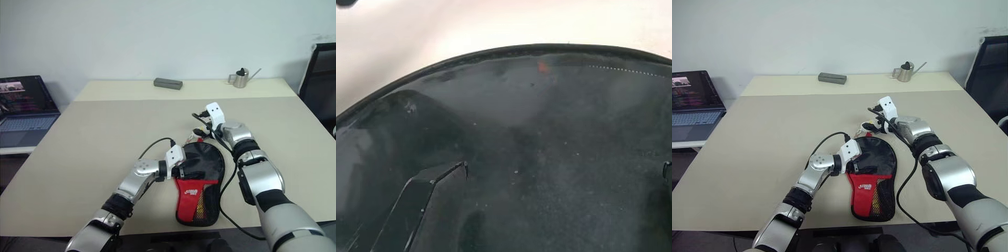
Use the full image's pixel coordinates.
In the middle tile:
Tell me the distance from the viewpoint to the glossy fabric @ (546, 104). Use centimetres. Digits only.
13.3
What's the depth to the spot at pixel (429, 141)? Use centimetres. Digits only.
13.1
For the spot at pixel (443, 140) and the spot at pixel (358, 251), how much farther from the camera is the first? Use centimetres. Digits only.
6.7
